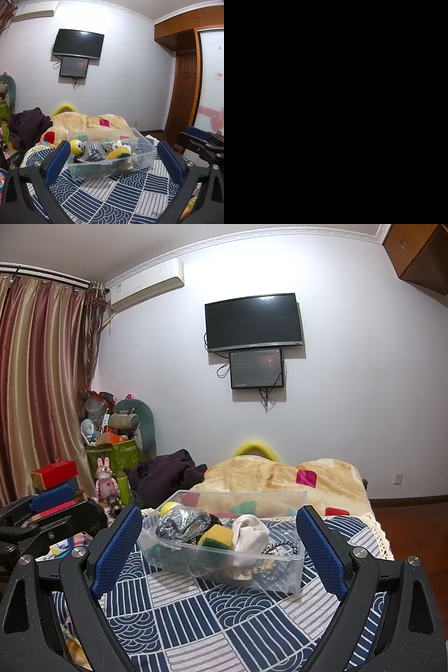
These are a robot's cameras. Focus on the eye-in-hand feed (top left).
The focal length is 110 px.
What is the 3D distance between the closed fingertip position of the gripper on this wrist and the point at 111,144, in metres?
0.308

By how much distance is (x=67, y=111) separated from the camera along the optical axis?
1521mm

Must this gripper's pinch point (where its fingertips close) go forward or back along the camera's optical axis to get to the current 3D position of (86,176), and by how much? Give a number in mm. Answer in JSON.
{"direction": "forward", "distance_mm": 104}

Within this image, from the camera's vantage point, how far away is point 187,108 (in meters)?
1.749

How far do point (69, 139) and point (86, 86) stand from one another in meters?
1.347

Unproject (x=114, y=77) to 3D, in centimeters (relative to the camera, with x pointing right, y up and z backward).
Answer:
(3.7, 56.1, -166.7)

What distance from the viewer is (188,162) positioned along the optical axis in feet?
0.216

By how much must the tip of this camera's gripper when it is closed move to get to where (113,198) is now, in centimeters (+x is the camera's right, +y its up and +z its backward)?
(-0.1, -17.3, -5.8)

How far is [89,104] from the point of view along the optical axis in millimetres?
1643

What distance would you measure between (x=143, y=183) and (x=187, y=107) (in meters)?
2.117

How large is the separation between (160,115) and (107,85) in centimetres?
147.3

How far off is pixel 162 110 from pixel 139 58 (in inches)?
49.99

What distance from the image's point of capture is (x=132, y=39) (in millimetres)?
1582

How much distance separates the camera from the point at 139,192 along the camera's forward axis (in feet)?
0.681

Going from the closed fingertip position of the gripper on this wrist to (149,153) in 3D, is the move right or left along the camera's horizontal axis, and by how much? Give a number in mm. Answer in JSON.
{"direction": "right", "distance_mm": 102}

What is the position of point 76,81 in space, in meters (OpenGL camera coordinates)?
(-0.528, 0.449, -1.472)

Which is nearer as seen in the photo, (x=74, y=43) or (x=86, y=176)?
(x=86, y=176)

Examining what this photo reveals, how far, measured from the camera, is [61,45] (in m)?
1.172

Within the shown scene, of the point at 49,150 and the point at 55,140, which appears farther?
the point at 55,140

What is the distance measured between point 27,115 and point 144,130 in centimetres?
213.5

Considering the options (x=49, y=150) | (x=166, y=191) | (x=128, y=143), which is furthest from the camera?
(x=128, y=143)

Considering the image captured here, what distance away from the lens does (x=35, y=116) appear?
0.605 meters

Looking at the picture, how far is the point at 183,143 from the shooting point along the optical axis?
11.5cm

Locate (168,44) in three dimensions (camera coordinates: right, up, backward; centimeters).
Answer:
(123.5, 147.5, -173.4)

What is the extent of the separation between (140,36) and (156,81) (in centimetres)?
101.0

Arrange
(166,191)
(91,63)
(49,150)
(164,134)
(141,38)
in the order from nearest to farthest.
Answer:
(166,191) < (49,150) < (91,63) < (141,38) < (164,134)

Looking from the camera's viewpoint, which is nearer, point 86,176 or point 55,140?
point 86,176
